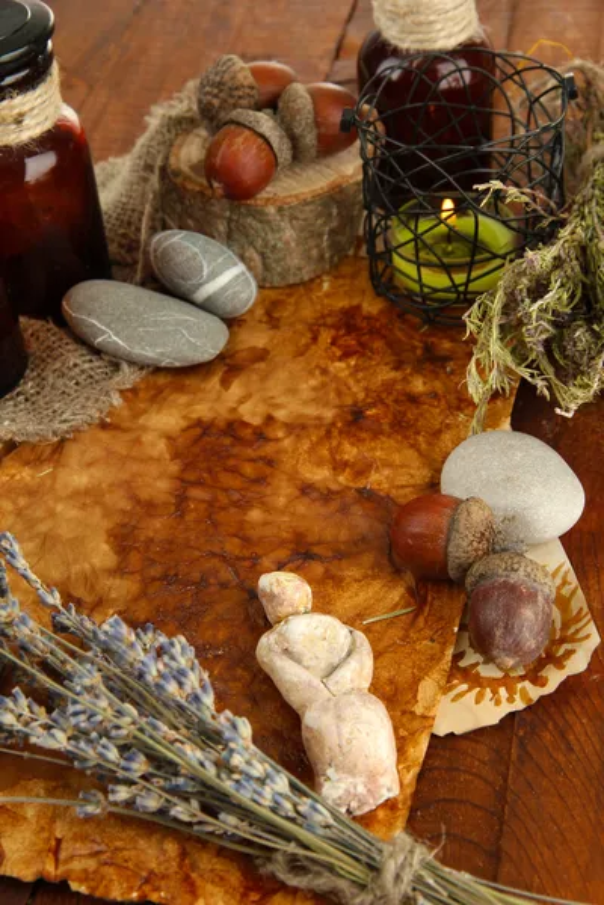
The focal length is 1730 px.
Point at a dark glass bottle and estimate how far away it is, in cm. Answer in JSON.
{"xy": [432, 107], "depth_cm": 54.9}
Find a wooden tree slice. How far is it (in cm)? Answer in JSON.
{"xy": [274, 214], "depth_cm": 54.1}
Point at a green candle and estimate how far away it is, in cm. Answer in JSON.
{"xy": [450, 251], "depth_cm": 54.2}
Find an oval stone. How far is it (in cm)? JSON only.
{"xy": [142, 325], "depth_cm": 52.0}
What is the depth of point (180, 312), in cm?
52.3
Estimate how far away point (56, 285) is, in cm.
53.9
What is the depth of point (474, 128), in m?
0.560
